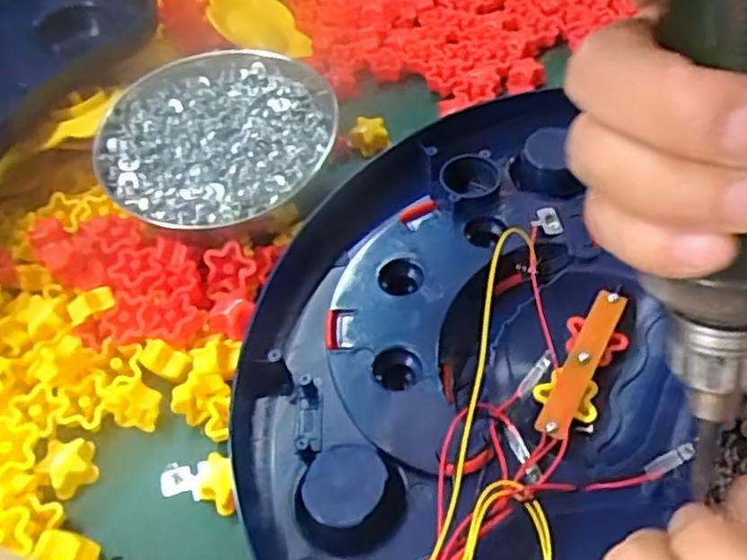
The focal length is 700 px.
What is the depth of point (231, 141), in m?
0.368
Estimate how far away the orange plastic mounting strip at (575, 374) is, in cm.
30.4
